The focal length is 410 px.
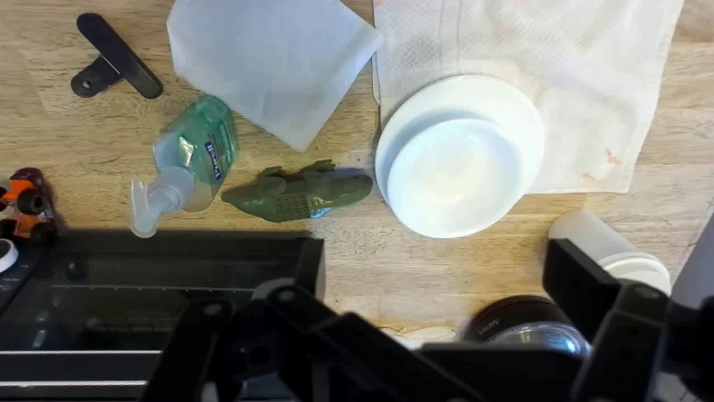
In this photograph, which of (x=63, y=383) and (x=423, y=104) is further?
(x=423, y=104)

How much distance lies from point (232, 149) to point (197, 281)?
143mm

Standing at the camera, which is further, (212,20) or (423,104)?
(423,104)

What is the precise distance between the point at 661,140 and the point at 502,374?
18.65 inches

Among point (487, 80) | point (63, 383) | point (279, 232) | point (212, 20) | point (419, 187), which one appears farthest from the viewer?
point (279, 232)

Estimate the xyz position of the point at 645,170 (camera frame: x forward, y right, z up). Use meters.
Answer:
(0.462, 0.322, 0.038)

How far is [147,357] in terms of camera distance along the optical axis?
34.3 cm

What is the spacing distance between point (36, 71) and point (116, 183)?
0.127 m

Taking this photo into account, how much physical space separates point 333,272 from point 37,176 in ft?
1.131

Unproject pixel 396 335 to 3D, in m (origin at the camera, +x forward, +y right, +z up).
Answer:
(0.605, 0.054, -0.195)

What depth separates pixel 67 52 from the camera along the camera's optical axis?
0.376 metres

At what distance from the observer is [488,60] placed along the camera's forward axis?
39.4cm

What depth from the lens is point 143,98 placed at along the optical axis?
15.83 inches

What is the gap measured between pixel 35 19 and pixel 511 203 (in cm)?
49.4

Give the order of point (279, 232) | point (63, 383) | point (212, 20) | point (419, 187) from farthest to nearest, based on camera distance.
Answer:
point (279, 232)
point (419, 187)
point (212, 20)
point (63, 383)

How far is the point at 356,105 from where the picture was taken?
1.361 feet

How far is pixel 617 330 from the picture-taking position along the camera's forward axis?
0.092m

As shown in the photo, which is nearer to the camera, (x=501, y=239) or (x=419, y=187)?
(x=419, y=187)

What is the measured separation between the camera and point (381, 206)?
0.479 meters

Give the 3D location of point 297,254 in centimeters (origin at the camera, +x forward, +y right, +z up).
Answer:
(46.1, -7.0, -5.8)

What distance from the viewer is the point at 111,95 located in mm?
399

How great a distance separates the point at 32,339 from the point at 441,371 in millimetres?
444

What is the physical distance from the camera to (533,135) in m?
0.429
